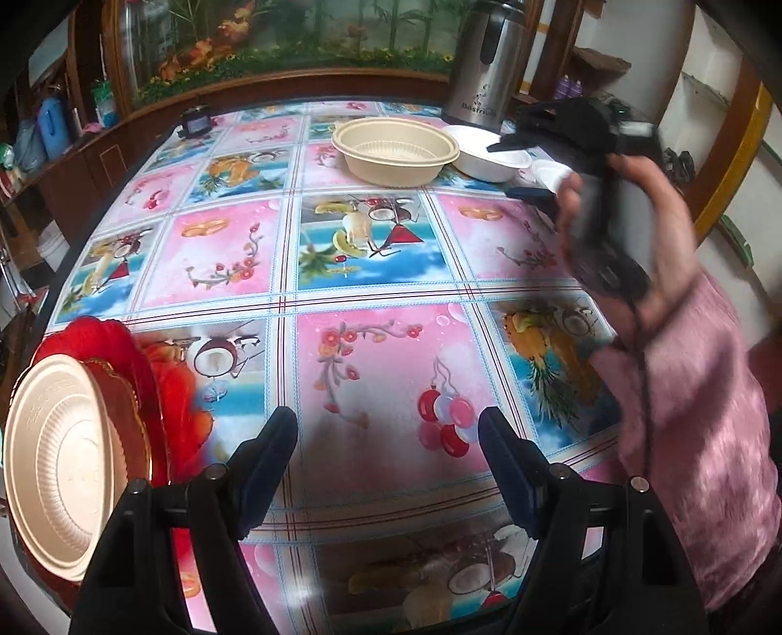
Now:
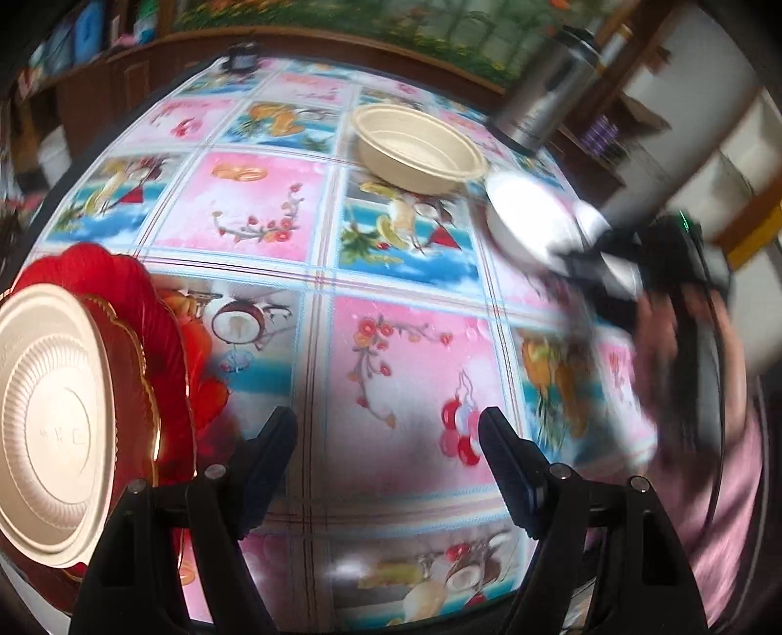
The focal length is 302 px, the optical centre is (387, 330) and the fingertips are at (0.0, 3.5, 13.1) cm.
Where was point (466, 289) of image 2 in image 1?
[432, 278]
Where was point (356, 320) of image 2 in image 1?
[319, 333]
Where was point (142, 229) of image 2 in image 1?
[131, 297]
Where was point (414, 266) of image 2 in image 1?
[374, 269]
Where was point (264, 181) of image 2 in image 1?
[226, 230]
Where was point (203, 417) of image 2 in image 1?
[194, 443]
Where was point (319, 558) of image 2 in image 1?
[307, 564]
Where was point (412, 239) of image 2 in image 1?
[369, 245]
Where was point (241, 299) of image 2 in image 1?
[215, 337]
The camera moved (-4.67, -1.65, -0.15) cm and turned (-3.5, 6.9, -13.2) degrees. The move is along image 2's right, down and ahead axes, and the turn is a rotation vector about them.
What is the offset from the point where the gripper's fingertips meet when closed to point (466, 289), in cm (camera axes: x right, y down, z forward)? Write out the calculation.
Match in image 1: (432, 278)
Lens distortion: small
Without the rotation = (432, 278) rotated by (3.5, -6.9, 13.2) degrees = (409, 267)
Parallax in x = 409 - 466 = -57 px
Pixels from centre = 409 - 387 = 22 px
Depth = (focal length × move right - pixels from centre × move ahead) / parallax = (302 × (-4.67) - 22 × (-0.15)) / (-57) = (-1410.34 - (-3.3)) / (-57) = -1407.04 / (-57) = 24.7 cm
Right of the camera ≈ 6.6 cm
Down from the camera ≈ -3.5 cm
From the fingertips = (right, down, depth) - fingertips = (6.6, -3.5, 24.7) - (0.0, 3.5, 13.1) = (6.6, -7.0, 11.6) cm
Is that point where the fingertips would close? no
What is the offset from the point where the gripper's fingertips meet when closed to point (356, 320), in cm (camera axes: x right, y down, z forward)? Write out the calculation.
Match in image 1: (319, 333)
Lens distortion: small
Without the rotation = (319, 333) rotated by (3.5, -6.9, 13.2) degrees = (283, 294)
Parallax in x = 283 - 356 = -73 px
Pixels from centre = 283 - 387 = -104 px
Depth = (focal length × move right - pixels from centre × move ahead) / parallax = (302 × (-4.67) - (-104) × (-0.15)) / (-73) = (-1410.34 - 15.6) / (-73) = -1425.94 / (-73) = 19.5 cm
Right of the camera = (x - centre x) × depth / focal length = (356 - 387) × 19.5 / 302 = -2.0 cm
Down from the camera = (y - centre y) × depth / focal length = (320 - 330) × 19.5 / 302 = -0.6 cm
From the fingertips = (right, down, depth) - fingertips = (-2.0, -0.6, 19.5) - (0.0, 3.5, 13.1) = (-2.0, -4.1, 6.4) cm
Is that point where the fingertips would close? no
